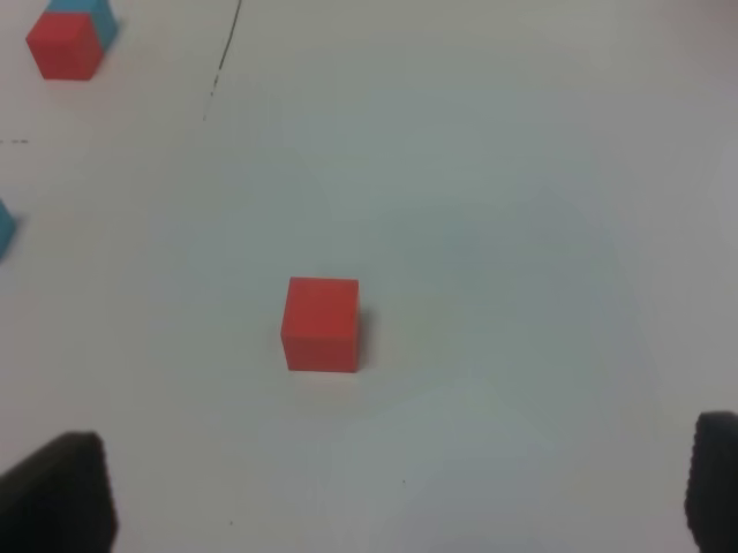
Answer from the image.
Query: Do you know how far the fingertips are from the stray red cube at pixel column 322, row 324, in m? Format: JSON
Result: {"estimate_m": 0.266}
